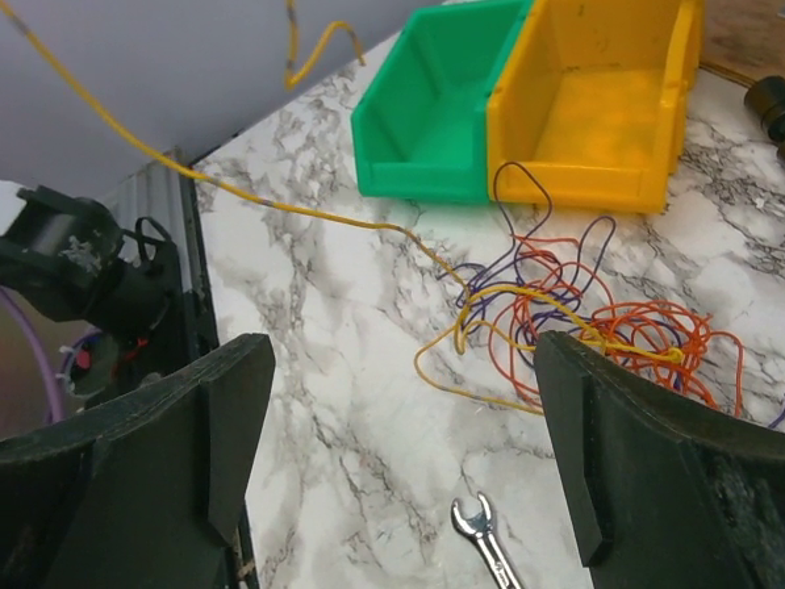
In the picture, is moving to the wooden board seen at <752, 44> from the centre a move towards or away from the left edge?
[A] towards
[B] away from
[B]
If this photo were rotated 180 degrees, which side would the yellow bin seen at <588, 99> be on, right or left?
[A] right
[B] left
[B]
